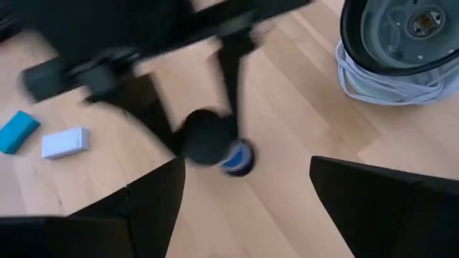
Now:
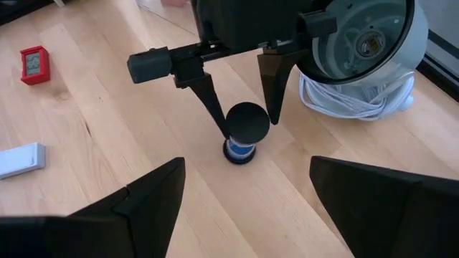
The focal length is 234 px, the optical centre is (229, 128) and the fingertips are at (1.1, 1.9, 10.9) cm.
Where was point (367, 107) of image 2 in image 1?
[424, 90]
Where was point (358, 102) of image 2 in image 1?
[413, 87]
